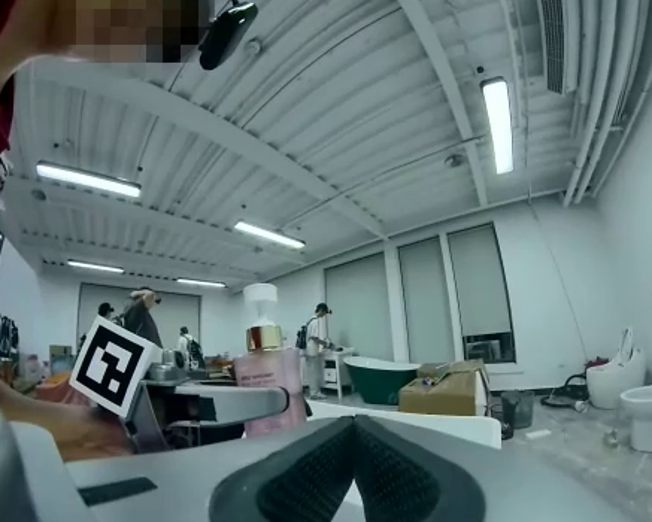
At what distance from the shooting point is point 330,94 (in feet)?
5.88

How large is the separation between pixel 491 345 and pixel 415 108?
317.2cm

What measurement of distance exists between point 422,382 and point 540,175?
3187 mm

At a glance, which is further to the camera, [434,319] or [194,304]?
[194,304]

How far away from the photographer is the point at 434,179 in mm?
2777

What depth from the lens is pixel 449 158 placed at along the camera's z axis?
6.320 feet

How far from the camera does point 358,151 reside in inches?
95.46

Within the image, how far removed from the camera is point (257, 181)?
281.4 cm

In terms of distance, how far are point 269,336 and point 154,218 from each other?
3881 mm

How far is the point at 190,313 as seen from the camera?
511.8cm

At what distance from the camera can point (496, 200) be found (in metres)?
2.77

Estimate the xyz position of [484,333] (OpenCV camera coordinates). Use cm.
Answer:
(233.6, 100.2, 272.4)

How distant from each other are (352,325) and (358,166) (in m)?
2.85

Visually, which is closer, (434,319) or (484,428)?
(484,428)

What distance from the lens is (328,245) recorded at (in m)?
4.65

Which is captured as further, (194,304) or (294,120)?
(194,304)

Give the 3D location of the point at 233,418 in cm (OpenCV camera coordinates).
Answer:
(-8.3, 12.9, 15.7)

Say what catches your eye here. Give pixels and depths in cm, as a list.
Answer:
- bottle (267, 358): 20.3 cm
